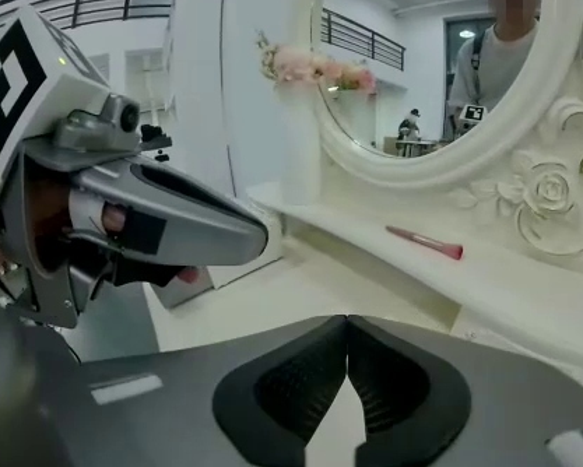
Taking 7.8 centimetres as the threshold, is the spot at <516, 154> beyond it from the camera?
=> Yes.
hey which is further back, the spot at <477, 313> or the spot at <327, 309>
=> The spot at <327, 309>.
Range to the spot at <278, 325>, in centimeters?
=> About 29.2 centimetres.
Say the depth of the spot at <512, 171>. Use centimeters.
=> About 16.0 centimetres.
